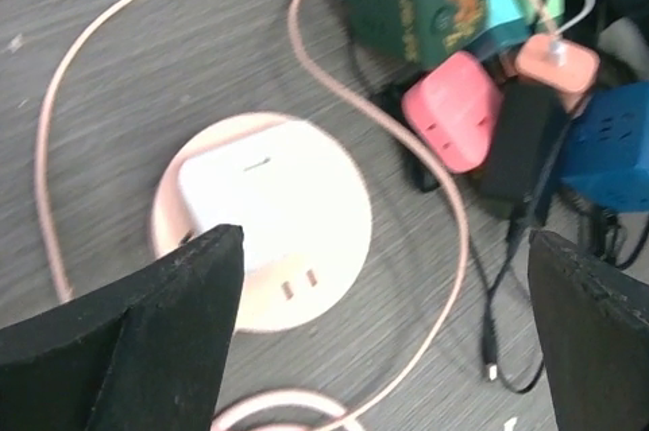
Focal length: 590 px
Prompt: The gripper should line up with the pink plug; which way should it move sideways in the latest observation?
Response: right

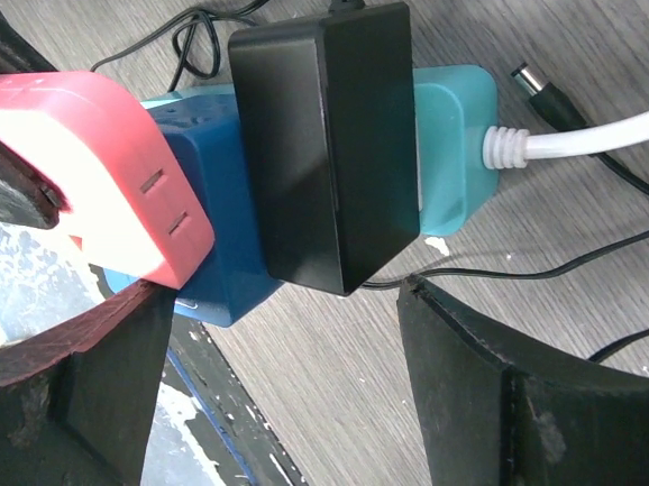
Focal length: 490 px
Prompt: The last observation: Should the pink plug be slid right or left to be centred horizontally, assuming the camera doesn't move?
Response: right

